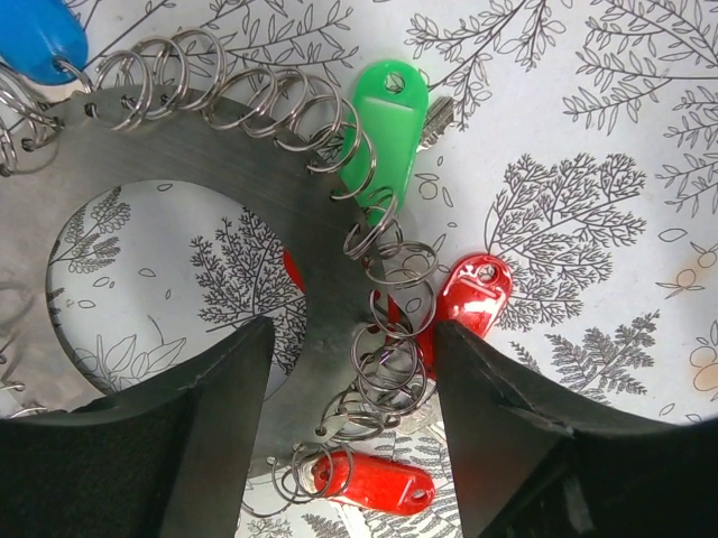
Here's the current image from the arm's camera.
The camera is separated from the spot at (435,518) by 18.0 cm.
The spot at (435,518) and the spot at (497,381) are 11.9 cm apart.
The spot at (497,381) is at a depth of 9.1 cm.
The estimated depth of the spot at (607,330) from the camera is 15.6 cm.
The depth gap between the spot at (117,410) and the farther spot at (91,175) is 6.4 cm.
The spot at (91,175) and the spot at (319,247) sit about 7.4 cm from each other.
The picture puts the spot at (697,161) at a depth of 14.0 cm.
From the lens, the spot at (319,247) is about 14.1 cm away.
